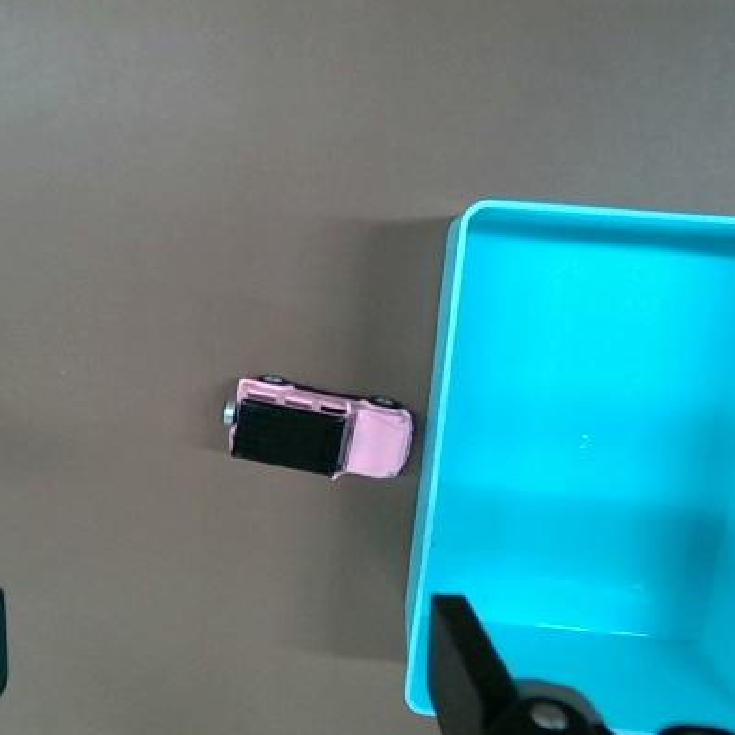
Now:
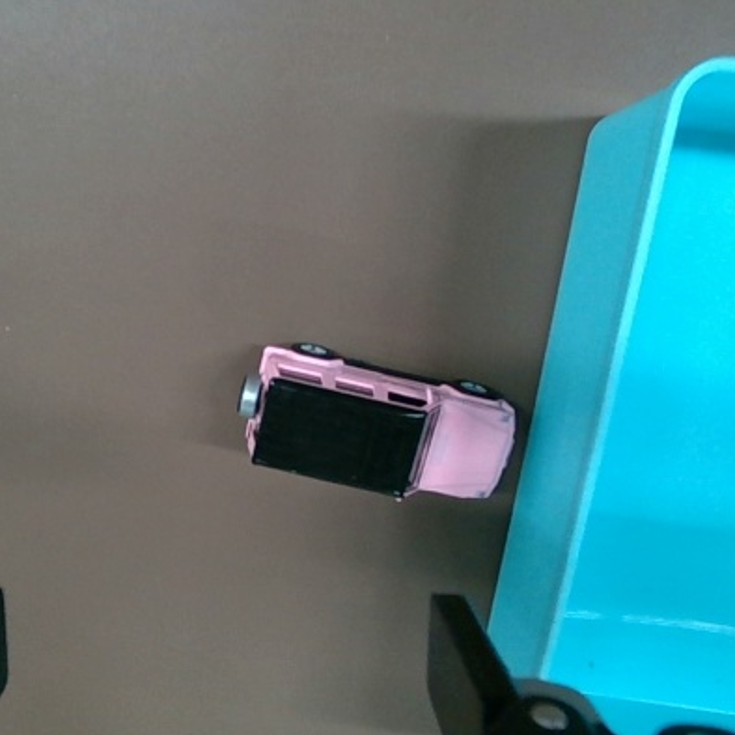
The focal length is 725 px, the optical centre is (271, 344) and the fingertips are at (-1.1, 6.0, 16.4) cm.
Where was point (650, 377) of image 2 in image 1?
[493, 391]
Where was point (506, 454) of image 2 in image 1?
[407, 445]
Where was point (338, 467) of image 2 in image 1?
[288, 457]
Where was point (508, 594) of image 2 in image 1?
[412, 542]
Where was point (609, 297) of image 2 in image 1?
[445, 341]
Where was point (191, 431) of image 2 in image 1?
[190, 438]
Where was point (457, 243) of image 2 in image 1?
[367, 304]
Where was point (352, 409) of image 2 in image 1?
[296, 418]
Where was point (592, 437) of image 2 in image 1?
[436, 435]
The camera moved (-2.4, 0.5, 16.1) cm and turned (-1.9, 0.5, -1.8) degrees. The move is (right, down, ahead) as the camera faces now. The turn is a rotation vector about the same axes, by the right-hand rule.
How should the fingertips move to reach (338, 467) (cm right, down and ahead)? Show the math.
Match in image 1: (288, 457)
Lens distortion: small
Corrected for the turn = (288, 457) rotated by (1.9, -0.5, 1.8) degrees = (278, 433)
Shift in x = 278 − 338 = -60 px
Pixels from centre = 278 − 271 = 7 px
Depth = (focal length × move right − pixels from centre × move ahead) ÷ shift = (725 × (-2.4) − 7 × 16.1) ÷ (-60) = (-1740 − 112.7) ÷ (-60) = -1852.7 ÷ (-60) = 30.9 cm
Right of the camera = (x − centre x) × depth ÷ focal length = (338 − 271) × 30.9 ÷ 725 = 2.9 cm
Down from the camera = (y − centre y) × depth ÷ focal length = (467 − 344) × 30.9 ÷ 725 = 5.2 cm
From the fingertips = (right, down, depth) − fingertips = (2.9, 5.2, 30.9) − (-1.1, 6.0, 16.4) = (4.0, -0.8, 14.5) cm
Between the fingers? no
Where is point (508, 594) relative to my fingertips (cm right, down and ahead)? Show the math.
Match in image 1: (412, 542)
Lens distortion: small
Corrected for the turn = (412, 542) rotated by (1.9, -0.5, 1.8) degrees = (398, 520)
Shift in x = 398 − 508 = -110 px
Pixels from centre = 398 − 271 = 127 px
Depth = (focal length × move right − pixels from centre × move ahead) ÷ shift = (725 × (-2.4) − 127 × 16.1) ÷ (-110) = (-1740 − 2044.7) ÷ (-110) = -3784.7 ÷ (-110) = 34.4 cm
Right of the camera = (x − centre x) × depth ÷ focal length = (508 − 271) × 34.4 ÷ 725 = 11.2 cm
Down from the camera = (y − centre y) × depth ÷ focal length = (594 − 344) × 34.4 ÷ 725 = 11.9 cm
From the fingertips = (right, down, depth) − fingertips = (11.2, 11.9, 34.4) − (-1.1, 6.0, 16.4) = (12.3, 5.9, 18.0) cm
Between the fingers? no
